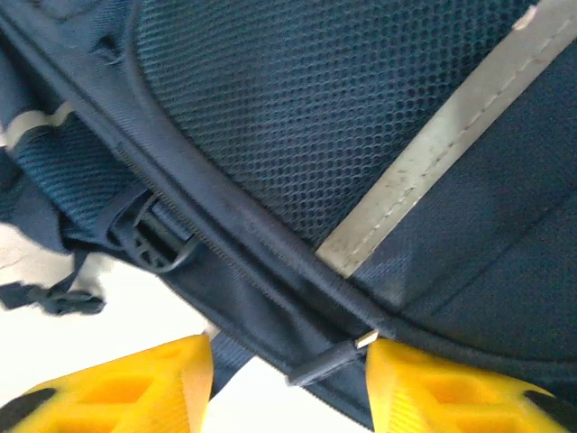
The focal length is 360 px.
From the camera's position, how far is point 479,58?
0.251 feet

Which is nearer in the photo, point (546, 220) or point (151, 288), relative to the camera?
point (546, 220)

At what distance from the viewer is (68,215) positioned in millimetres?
171

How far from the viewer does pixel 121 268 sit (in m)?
0.224

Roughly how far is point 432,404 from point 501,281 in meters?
0.035

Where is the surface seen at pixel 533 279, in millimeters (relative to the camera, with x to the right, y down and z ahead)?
(54, 13, 77)

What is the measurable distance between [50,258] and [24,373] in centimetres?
7.7

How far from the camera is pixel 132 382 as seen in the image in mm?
71

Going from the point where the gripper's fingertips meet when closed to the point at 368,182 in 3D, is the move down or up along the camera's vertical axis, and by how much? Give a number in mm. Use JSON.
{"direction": "up", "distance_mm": 45}

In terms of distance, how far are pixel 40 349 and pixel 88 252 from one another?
0.260ft

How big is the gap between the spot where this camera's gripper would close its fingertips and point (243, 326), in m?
0.066

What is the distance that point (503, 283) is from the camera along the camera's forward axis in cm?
7.9

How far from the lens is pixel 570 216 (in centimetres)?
7.5

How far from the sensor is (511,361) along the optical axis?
0.076m

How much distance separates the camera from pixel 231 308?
0.157m

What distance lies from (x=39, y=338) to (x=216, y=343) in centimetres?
12.6

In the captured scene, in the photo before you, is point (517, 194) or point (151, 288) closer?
point (517, 194)

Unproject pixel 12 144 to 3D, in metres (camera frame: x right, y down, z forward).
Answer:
(-0.137, -0.037, 0.174)

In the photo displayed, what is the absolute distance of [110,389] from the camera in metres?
0.070

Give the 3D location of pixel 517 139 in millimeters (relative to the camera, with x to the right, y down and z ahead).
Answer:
(50, -17, 76)

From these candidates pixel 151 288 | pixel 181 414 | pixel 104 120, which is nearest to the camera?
pixel 181 414

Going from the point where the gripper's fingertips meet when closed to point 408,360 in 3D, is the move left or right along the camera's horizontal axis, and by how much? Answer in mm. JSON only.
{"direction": "right", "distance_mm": 25}

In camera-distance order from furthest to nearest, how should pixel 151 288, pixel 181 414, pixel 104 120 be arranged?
pixel 151 288, pixel 104 120, pixel 181 414

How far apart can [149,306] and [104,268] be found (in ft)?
0.130

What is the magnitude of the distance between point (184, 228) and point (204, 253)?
0.014 m

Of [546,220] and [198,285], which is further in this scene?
[198,285]

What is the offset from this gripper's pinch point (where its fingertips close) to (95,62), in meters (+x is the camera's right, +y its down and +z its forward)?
(-0.075, -0.096, 0.041)
